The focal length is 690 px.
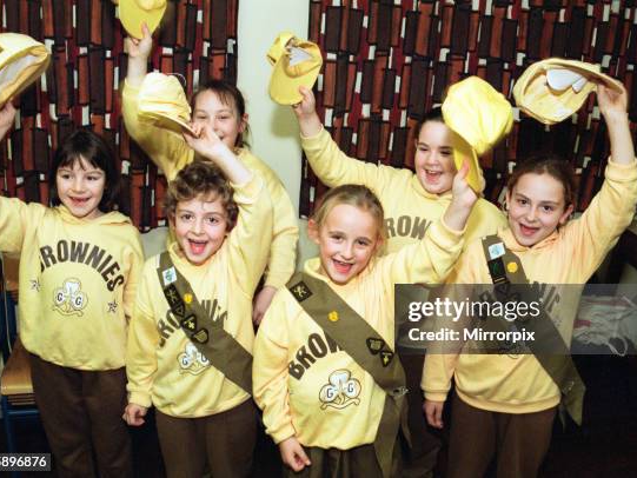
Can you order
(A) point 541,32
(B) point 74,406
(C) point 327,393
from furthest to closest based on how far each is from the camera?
(A) point 541,32, (B) point 74,406, (C) point 327,393

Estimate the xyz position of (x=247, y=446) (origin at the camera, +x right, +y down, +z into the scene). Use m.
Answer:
(-0.20, 0.58, 1.95)

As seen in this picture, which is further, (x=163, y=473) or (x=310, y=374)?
(x=163, y=473)

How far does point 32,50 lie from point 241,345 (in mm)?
952

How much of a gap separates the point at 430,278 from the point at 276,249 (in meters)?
0.68

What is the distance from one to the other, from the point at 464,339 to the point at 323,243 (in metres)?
0.52

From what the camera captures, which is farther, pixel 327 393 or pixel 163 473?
pixel 163 473

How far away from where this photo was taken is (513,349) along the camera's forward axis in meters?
1.91

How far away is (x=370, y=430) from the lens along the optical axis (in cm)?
175

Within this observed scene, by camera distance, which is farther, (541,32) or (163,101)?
(541,32)

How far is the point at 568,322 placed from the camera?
194cm

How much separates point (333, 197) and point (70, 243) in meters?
0.78

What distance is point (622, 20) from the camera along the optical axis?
2589 millimetres

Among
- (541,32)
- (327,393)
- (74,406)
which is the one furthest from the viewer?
(541,32)

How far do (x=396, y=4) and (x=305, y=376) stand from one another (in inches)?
54.4

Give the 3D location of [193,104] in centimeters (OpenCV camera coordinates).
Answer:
(-38, -41, 213)

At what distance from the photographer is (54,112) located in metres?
2.35

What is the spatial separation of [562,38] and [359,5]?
78cm

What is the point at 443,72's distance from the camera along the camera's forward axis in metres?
2.52

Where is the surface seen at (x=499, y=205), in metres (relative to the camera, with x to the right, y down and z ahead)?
(0.70, -0.13, 2.67)

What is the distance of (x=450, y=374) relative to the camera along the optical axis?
78.2 inches

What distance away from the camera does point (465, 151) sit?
5.20ft

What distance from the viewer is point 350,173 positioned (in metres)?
2.19
